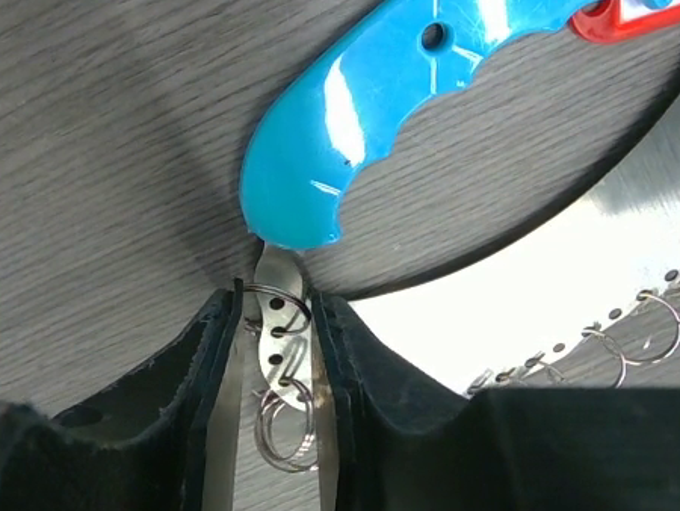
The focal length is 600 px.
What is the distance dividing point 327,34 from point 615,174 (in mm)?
84

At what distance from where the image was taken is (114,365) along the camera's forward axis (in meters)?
0.16

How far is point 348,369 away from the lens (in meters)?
0.09

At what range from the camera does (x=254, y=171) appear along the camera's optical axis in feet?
0.44

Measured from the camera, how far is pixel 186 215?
0.14 metres

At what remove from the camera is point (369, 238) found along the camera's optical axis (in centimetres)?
15.5

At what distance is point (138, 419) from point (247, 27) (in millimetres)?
85

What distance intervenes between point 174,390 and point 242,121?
0.226ft

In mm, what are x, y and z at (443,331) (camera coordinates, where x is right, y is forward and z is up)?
(29, 172, -21)

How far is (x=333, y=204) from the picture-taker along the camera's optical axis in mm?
143

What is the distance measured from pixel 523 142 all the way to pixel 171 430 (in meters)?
0.12

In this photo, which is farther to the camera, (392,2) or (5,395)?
(5,395)

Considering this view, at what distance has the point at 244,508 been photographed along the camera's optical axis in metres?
0.20

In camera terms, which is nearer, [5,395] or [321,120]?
[321,120]

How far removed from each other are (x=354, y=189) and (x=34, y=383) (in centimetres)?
10.1

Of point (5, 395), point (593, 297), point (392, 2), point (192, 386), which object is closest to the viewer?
point (192, 386)

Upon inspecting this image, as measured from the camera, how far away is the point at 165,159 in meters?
0.13

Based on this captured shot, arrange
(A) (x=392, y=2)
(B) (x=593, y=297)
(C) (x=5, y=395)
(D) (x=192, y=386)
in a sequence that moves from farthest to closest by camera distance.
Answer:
(B) (x=593, y=297)
(C) (x=5, y=395)
(A) (x=392, y=2)
(D) (x=192, y=386)

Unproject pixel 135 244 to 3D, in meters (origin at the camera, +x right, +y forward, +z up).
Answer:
(-0.050, 0.141, 0.003)

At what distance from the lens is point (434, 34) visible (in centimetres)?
12.9

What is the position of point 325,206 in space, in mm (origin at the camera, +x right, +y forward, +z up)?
(-4, 142, 12)

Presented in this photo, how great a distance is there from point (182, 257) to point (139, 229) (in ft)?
0.04

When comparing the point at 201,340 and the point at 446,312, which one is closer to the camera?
the point at 201,340
